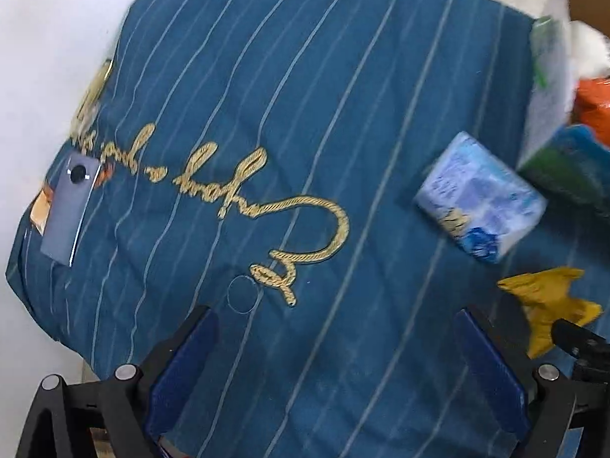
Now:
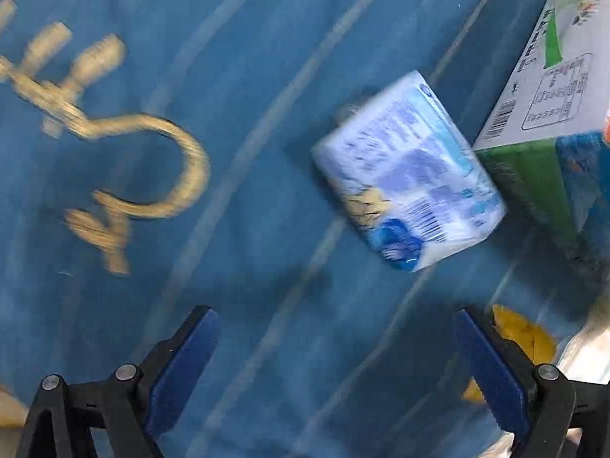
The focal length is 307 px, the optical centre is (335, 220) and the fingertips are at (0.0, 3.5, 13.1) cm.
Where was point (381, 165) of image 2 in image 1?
[456, 193]
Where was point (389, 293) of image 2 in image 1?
[485, 281]
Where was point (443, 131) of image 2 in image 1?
[488, 162]
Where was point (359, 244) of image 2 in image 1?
[457, 251]
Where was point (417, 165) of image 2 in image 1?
[478, 188]
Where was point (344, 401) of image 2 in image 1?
[469, 379]
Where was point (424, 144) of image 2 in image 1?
[477, 173]
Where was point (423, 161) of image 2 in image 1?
[480, 184]
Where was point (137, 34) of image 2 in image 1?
[276, 144]
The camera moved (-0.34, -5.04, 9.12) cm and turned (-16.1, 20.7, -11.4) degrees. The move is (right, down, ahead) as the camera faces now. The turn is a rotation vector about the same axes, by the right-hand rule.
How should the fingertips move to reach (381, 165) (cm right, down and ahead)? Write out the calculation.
In image 1: (456, 193)
Lens distortion: small
Without the rotation = (456, 193) rotated by (16.1, -20.7, 11.4) degrees = (354, 121)
Shift in y = 121 - 165 = -44 px
Pixels from centre = 121 - 220 = -99 px
Depth = (focal length × move down - pixels from centre × move ahead) / shift = (307 × (-5.04) - (-99) × 9.12) / (-44) = (-1547.28 - (-902.88)) / (-44) = -644.4 / (-44) = 14.6 cm
Right of the camera = (x - centre x) × depth / focal length = (381 - 335) × 14.6 / 307 = 2.2 cm
Down from the camera = (y - centre y) × depth / focal length = (165 - 220) × 14.6 / 307 = -2.6 cm
From the fingertips = (right, down, depth) - fingertips = (2.2, -2.6, 14.6) - (0.0, 3.5, 13.1) = (2.2, -6.1, 1.5) cm
Would the fingertips close on that exact spot? no
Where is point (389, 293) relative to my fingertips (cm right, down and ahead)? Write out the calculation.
In image 1: (485, 281)
Lens distortion: too large to triangulate
Estimated depth ≈ 19.2 cm
Right of the camera ≈ 3.5 cm
Down from the camera ≈ 4.7 cm
From the fingertips = (right, down, depth) - fingertips = (3.5, 4.7, 19.2) - (0.0, 3.5, 13.1) = (3.5, 1.2, 6.1) cm
Would the fingertips close on that exact spot? no
